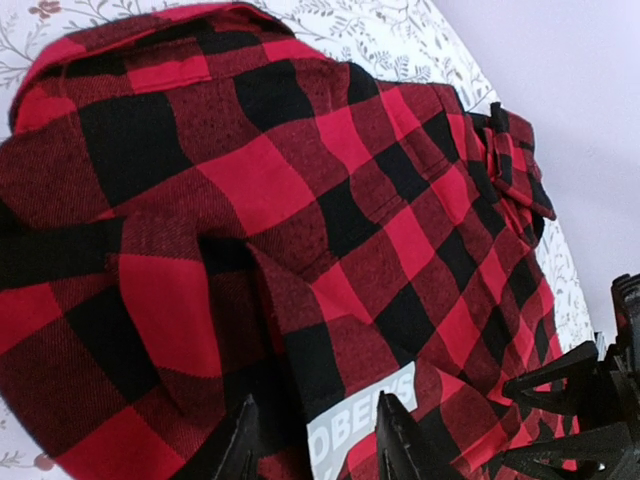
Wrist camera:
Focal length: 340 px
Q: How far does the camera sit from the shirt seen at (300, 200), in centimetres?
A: 15.9 centimeters.
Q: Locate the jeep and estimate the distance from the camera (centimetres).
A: I can't see the jeep here.
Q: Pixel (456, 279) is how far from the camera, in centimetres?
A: 23.1 centimeters.
